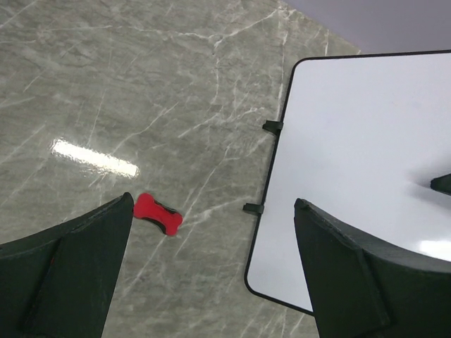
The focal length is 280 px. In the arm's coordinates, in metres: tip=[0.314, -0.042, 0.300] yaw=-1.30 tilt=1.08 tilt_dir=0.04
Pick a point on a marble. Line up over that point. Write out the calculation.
Marble: at (213, 203)
Spot straight below the gripper: (149, 207)
Offset right in the image ≈ 0.105 m
Offset up in the image ≈ 0.010 m
Image right, in the arm's axes = (cos(yaw), sin(yaw)) = (cos(-1.30), sin(-1.30)) = (0.267, -0.964)
Image up, in the arm's axes = (-sin(yaw), cos(yaw)) = (0.964, 0.267)
Move = offset right × image right + offset up × image up = 0.105 × (0.267, -0.964) + 0.010 × (0.964, 0.267) = (0.038, -0.099) m
Target = tip + move = (0.314, -0.042) + (0.038, -0.099) = (0.352, -0.141) m
Distance to move = √(0.038² + (-0.099)²) = 0.106 m
Lined up to begin with (within 0.02 m)? 0.106 ≥ 0.02, so no
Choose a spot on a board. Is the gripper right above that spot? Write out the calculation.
Board: at (345, 155)
Spot straight below the gripper: (149, 207)
Offset right in the image ≈ 0.285 m
Offset up in the image ≈ 0.086 m
Image right, in the arm's axes = (cos(yaw), sin(yaw)) = (cos(-1.30), sin(-1.30)) = (0.267, -0.964)
Image up, in the arm's axes = (-sin(yaw), cos(yaw)) = (0.964, 0.267)
Move = offset right × image right + offset up × image up = 0.285 × (0.267, -0.964) + 0.086 × (0.964, 0.267) = (0.159, -0.252) m
Target = tip + move = (0.314, -0.042) + (0.159, -0.252) = (0.473, -0.294) m
Distance to move = √(0.159² + (-0.252)²) = 0.298 m
Lined up (within 0.02 m)? 0.298 ≥ 0.02, so no
